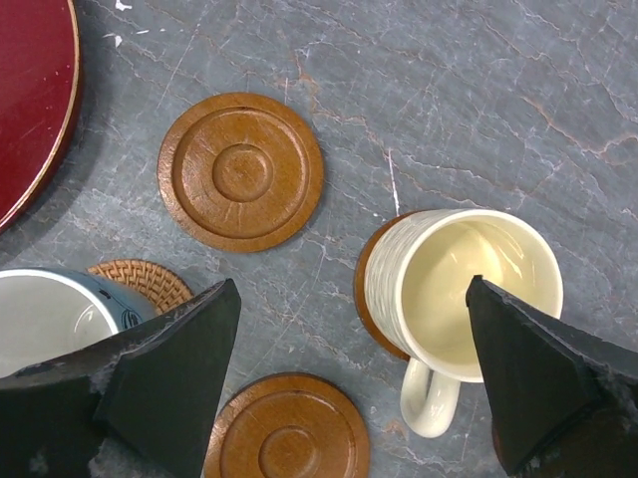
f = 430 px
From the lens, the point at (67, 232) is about 30 centimeters away.
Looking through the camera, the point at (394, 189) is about 31 centimeters away.
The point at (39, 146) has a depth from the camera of 30 centimeters.
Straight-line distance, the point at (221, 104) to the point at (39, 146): 12 centimeters.
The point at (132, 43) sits 31 centimeters from the camera.
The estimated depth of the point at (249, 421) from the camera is 29 centimeters.
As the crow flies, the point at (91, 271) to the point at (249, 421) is 14 centimeters.
